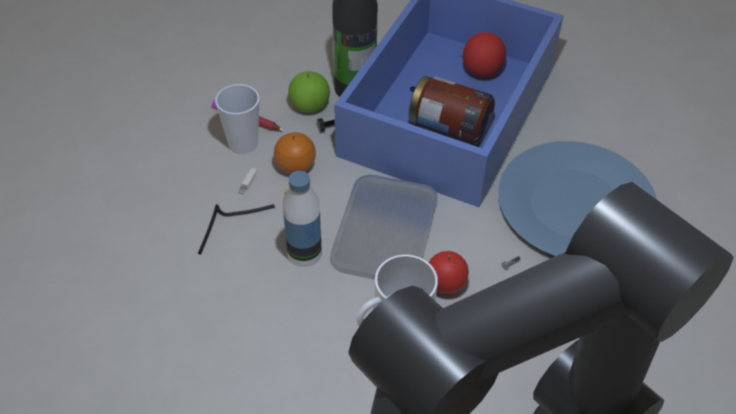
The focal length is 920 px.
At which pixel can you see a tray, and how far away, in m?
(383, 224), 1.457 m

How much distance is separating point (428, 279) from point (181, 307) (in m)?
0.366

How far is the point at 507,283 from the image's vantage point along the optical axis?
2.937 ft

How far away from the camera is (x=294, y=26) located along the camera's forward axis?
1778 millimetres

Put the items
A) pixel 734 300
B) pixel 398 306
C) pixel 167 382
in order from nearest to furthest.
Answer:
pixel 398 306, pixel 167 382, pixel 734 300

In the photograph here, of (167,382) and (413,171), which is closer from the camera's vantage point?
(167,382)

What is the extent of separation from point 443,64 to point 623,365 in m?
0.870

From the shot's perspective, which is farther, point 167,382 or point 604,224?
point 167,382

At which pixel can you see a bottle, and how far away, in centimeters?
[302,221], 132.2 centimeters

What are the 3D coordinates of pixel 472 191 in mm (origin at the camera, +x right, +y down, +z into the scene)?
(167, -24, 1465)

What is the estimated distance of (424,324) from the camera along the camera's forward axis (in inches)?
35.42

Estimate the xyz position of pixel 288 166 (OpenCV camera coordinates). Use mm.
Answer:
(-129, -66, 1492)

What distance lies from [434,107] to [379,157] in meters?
0.126

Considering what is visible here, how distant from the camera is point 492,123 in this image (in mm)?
1606

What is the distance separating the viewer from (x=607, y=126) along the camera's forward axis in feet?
5.279

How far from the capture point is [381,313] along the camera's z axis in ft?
2.989

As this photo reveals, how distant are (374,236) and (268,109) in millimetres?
343

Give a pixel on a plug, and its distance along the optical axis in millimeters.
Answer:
[248,180], 1502 millimeters

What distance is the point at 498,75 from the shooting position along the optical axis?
1688 millimetres

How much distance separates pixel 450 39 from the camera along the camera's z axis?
5.747 feet
